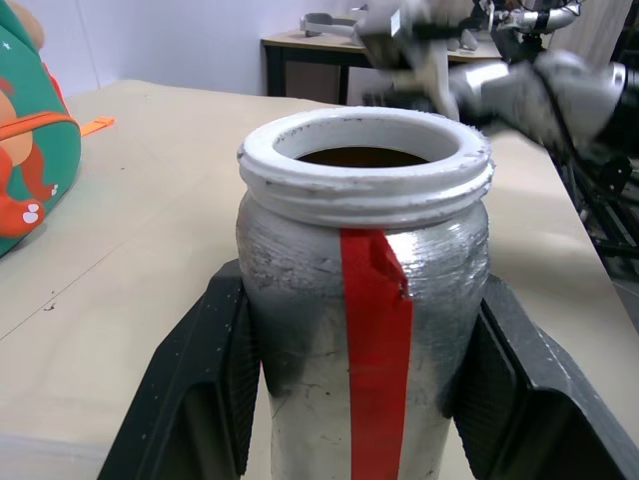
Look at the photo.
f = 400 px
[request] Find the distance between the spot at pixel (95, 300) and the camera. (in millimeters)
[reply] 264
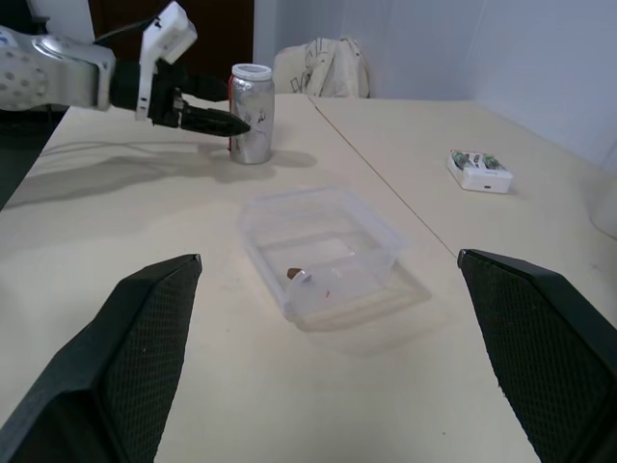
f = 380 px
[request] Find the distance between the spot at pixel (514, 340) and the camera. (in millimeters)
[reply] 78
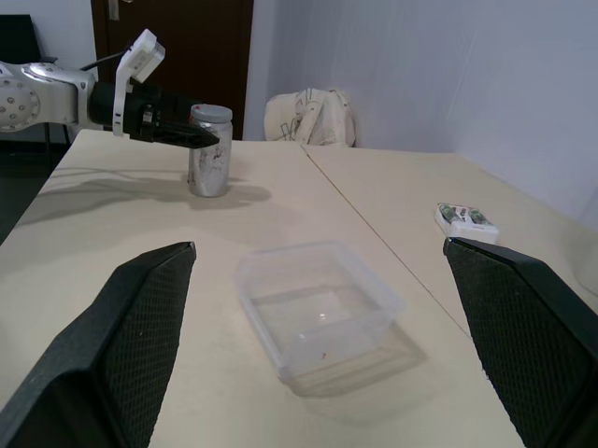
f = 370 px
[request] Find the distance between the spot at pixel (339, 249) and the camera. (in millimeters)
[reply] 351
